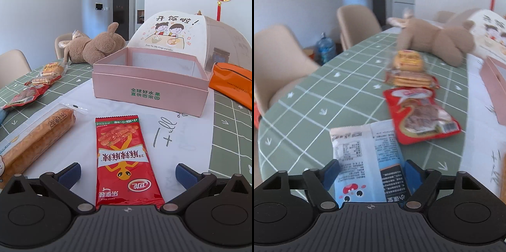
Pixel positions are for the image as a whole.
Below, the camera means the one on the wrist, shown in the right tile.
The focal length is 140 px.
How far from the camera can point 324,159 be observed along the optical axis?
0.173m

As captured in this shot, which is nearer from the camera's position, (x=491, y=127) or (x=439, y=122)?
(x=439, y=122)

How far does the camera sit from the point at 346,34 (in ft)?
2.250

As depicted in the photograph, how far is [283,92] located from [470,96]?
1019 mm

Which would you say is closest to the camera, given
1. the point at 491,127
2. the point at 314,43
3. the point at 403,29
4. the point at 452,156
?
the point at 452,156

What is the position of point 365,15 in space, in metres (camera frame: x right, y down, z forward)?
(-0.083, -0.744, 0.774)

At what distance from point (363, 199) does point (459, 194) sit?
8.9cm

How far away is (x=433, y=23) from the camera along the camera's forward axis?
815mm

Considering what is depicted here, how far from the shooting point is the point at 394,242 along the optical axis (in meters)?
0.039

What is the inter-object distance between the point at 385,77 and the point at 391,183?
19.8 centimetres

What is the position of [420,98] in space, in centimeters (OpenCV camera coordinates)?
(6.3, -4.2, 21.4)

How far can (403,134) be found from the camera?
177 millimetres

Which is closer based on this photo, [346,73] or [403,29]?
[346,73]

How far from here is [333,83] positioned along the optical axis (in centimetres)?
27.2

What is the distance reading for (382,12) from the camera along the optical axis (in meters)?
2.885

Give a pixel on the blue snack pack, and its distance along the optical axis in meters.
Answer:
(370, 164), 0.136 meters

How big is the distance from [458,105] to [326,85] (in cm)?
25.9

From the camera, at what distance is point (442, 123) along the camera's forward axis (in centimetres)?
19.0
